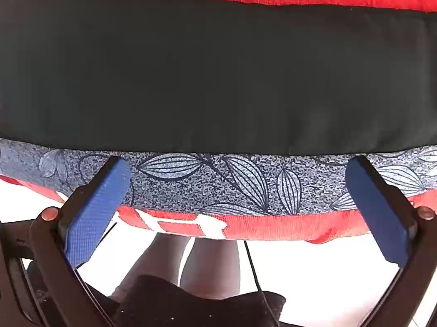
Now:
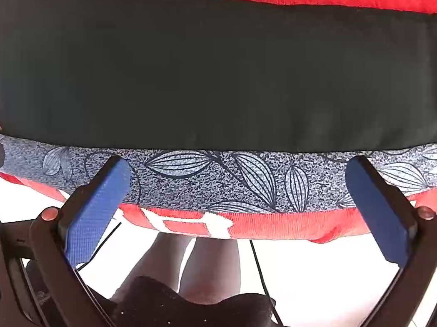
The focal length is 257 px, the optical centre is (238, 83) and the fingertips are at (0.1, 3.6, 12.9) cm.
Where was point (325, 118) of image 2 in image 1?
[321, 119]
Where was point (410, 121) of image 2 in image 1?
[409, 120]
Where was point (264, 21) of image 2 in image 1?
[260, 21]
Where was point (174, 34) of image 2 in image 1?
[165, 37]
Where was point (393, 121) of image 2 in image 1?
[392, 121]
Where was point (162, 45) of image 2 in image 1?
[153, 48]
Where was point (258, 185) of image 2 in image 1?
[249, 188]
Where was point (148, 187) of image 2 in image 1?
[141, 189]
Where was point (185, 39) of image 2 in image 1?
[176, 41]
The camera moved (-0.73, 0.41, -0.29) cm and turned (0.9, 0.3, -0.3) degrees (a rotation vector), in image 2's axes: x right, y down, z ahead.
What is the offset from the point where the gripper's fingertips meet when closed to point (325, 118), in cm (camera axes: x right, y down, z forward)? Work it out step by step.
In image 1: (321, 119)
Lens distortion: small
With the camera's turn undone = (321, 119) rotated by (-0.9, -0.3, 0.3) degrees = (320, 123)
Shift in x = 320 - 325 = -5 px, too small to triangulate
Depth ≈ 16.4 cm
Right of the camera ≈ 5.8 cm
Down from the camera ≈ 2.3 cm
Offset = (right, down, depth) - fingertips = (5.8, 2.3, 16.4) - (0.1, 3.6, 12.9) = (5.7, -1.3, 3.5) cm
Would closing now pinch that exact spot? no
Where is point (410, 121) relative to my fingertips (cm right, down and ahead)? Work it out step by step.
In image 1: (409, 120)
Lens distortion: too large to triangulate
Depth ≈ 15.9 cm
Right of the camera ≈ 12.8 cm
Down from the camera ≈ 2.8 cm
Offset = (right, down, depth) - fingertips = (12.8, 2.8, 15.9) - (0.1, 3.6, 12.9) = (12.7, -0.8, 3.0) cm
Would closing now pinch that exact spot? no
